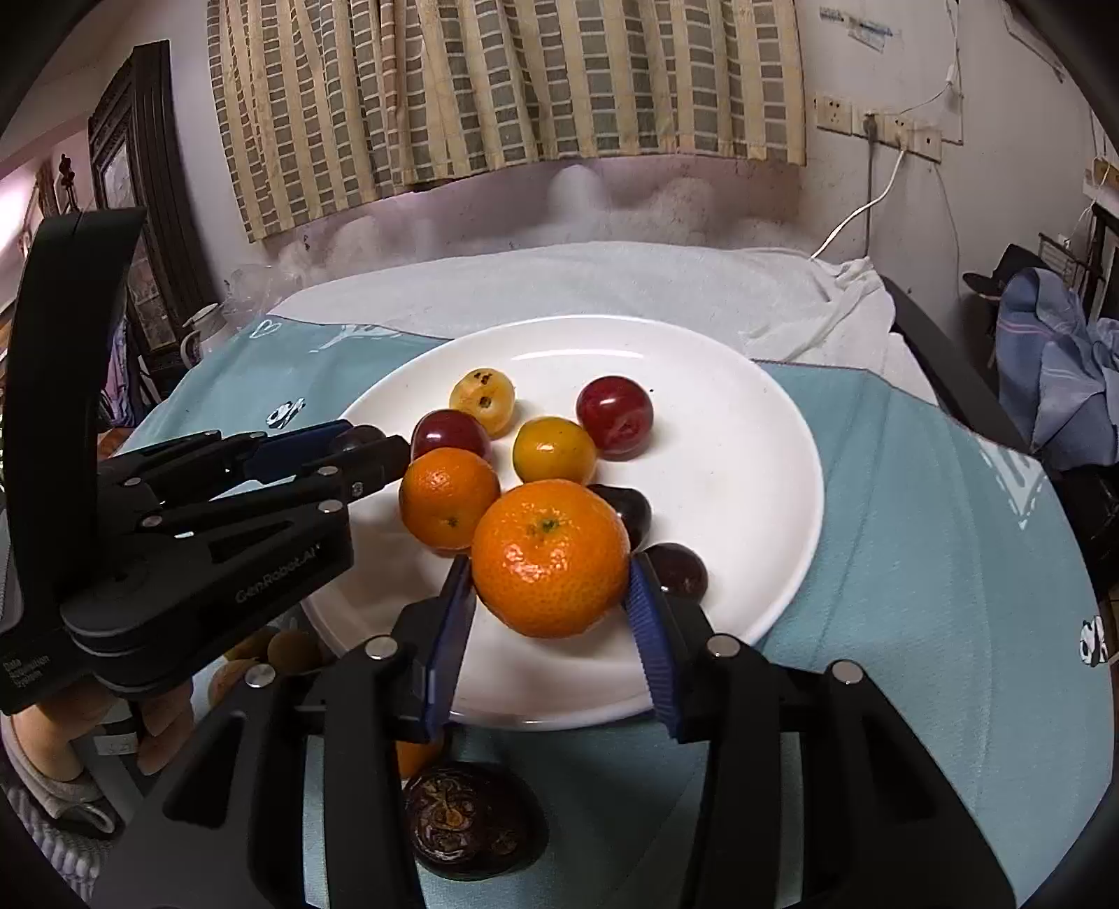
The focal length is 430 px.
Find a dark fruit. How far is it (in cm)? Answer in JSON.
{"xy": [631, 506], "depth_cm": 16.5}
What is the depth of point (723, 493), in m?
0.192
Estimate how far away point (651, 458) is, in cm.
21.9
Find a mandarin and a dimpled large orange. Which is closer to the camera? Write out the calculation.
Mandarin: pixel (448, 487), depth: about 16.8 cm
Dimpled large orange: pixel (550, 554), depth: about 10.3 cm
Depths: 10.3 < 16.8
Closer: dimpled large orange
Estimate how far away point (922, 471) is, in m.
0.158
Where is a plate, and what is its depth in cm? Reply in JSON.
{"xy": [728, 471], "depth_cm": 20.0}
